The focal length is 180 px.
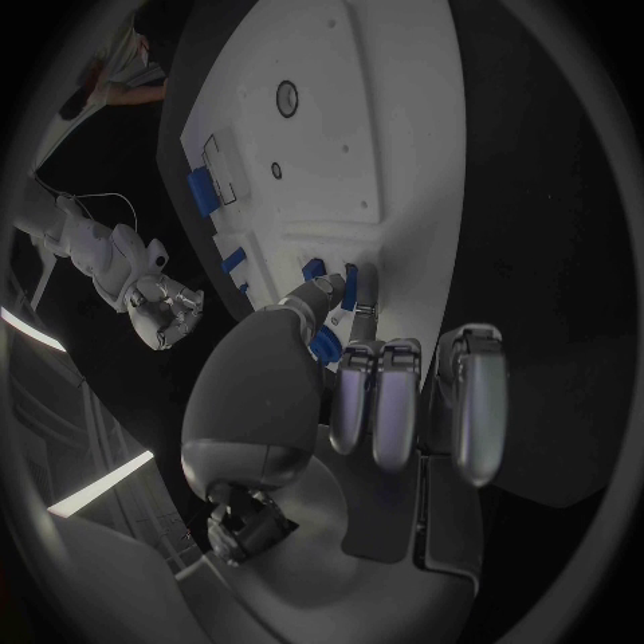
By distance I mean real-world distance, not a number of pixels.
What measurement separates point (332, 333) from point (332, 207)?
0.466 feet

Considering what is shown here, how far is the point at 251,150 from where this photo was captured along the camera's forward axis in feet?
0.467

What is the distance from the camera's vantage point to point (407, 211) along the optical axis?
9.9cm

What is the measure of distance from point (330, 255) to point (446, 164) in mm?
104

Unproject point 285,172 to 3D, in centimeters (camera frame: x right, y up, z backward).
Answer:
(-3.2, 9.8, -12.9)

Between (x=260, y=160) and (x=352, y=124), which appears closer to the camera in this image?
(x=352, y=124)

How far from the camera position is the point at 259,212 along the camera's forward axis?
192mm

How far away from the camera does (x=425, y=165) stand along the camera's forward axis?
7.7 centimetres

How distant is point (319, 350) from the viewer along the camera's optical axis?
251mm

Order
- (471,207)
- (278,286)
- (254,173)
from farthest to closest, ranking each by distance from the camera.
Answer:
(278,286) → (254,173) → (471,207)

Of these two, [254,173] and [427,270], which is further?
[254,173]

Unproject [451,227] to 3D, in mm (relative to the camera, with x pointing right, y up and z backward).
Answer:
(75, 45, -87)

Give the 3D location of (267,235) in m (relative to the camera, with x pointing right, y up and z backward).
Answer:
(-0.070, 0.085, -0.209)

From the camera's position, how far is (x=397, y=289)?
0.139 meters

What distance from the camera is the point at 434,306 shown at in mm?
125

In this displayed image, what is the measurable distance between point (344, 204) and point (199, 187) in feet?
0.742

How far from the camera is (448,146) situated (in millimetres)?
63

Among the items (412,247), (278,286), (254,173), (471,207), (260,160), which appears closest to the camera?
(471,207)

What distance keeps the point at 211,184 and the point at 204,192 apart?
0.014m

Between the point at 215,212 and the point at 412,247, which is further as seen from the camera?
the point at 215,212

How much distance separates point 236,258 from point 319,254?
0.481 feet

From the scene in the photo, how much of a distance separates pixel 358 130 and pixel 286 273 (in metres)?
0.168

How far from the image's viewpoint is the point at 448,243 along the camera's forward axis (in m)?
0.093
